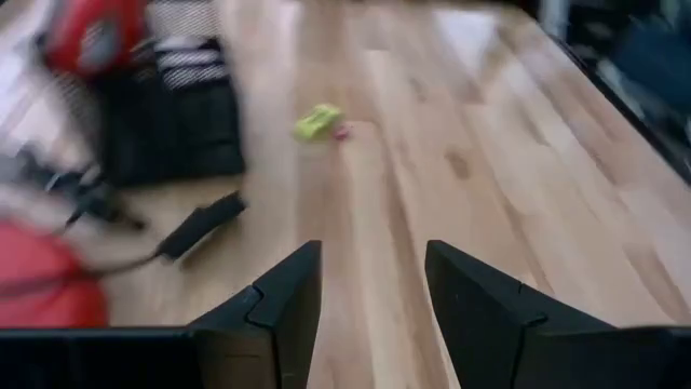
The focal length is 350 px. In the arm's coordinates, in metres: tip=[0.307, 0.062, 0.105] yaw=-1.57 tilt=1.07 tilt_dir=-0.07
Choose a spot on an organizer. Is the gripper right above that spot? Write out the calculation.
Organizer: at (173, 113)
Spot straight below the gripper: (338, 370)
Offset right in the image ~ -0.149 m
Offset up in the image ~ 0.194 m
Image right, in the arm's axes = (cos(yaw), sin(yaw)) = (cos(-1.57), sin(-1.57)) = (0.001, -1.000)
Image up, in the arm's axes = (-sin(yaw), cos(yaw)) = (1.000, 0.001)
Move = offset right * image right + offset up * image up = -0.149 * (0.001, -1.000) + 0.194 * (1.000, 0.001) = (0.194, 0.149) m
Goal = tip + move = (0.307, 0.062) + (0.194, 0.149) = (0.501, 0.211) m
Distance to move = sqrt(0.194**2 + 0.149**2) = 0.245 m
Lined up (within 0.02 m)? 0.245 >= 0.02, so no
